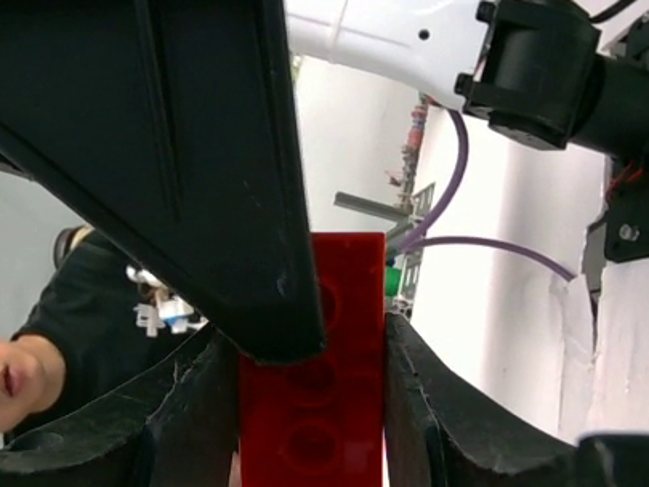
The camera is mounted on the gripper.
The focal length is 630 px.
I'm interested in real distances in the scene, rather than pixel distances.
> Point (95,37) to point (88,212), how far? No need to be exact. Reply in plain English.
Going straight from point (95,37) to point (88,212) covers 3 centimetres.
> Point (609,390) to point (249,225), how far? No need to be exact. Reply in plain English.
Going straight from point (609,390) to point (249,225) covers 39 centimetres.
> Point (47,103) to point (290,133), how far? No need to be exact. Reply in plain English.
Going straight from point (47,103) to point (290,133) covers 4 centimetres.
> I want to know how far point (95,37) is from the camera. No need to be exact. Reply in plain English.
From the viewpoint of this photo, point (95,37) is 11 centimetres away.
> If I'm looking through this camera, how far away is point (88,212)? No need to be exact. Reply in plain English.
The range from the camera to point (88,212) is 11 centimetres.
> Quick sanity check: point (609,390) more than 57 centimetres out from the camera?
nope
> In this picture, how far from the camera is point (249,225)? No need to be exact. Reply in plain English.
Point (249,225) sits 11 centimetres from the camera.
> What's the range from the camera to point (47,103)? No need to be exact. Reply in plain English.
The camera sees point (47,103) at a depth of 11 centimetres.
